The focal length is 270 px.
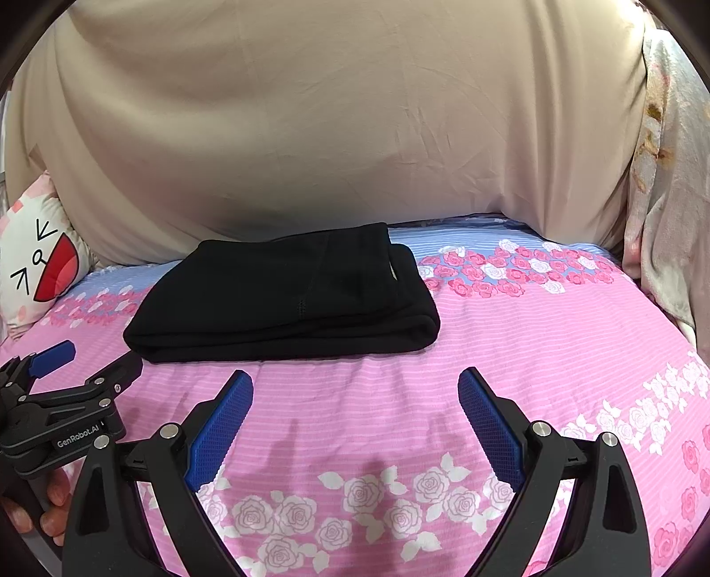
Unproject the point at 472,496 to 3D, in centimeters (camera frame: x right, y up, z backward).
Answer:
(6.0, -10.4, -10.7)

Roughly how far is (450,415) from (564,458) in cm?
11.1

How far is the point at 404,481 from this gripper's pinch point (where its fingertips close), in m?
0.067

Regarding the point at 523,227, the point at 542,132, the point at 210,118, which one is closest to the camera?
the point at 210,118

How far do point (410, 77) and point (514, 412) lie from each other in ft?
1.143

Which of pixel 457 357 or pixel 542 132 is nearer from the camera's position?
pixel 457 357

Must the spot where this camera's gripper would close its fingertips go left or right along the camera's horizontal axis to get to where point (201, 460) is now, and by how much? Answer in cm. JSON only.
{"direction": "left", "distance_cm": 4.7}

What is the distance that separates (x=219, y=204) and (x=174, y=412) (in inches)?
12.07

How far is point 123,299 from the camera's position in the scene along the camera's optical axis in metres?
0.345

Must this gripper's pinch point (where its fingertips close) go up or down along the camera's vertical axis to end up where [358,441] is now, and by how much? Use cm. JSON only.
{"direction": "down", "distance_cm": 4.9}

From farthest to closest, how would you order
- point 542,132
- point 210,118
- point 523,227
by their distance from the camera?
point 523,227 > point 542,132 > point 210,118

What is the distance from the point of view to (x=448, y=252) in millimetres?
371

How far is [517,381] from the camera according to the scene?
174 mm

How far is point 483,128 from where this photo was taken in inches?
11.73

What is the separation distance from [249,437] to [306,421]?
40 millimetres

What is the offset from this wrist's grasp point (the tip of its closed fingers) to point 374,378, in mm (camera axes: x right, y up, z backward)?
(11, -23, -67)

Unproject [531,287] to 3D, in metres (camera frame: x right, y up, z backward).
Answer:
(0.214, 0.013, -0.289)

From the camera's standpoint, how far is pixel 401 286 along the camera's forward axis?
21.6cm

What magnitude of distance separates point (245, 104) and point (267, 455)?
35.6 cm

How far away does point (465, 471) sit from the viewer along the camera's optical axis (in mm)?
121

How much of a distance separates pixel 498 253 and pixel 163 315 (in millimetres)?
424

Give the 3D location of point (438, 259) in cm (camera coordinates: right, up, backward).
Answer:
(10.9, 5.2, -35.9)

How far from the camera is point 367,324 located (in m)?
0.206

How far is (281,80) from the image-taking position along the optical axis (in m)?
0.234

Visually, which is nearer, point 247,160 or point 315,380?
point 315,380

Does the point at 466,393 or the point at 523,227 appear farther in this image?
the point at 523,227

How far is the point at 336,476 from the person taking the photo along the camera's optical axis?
0.419 ft
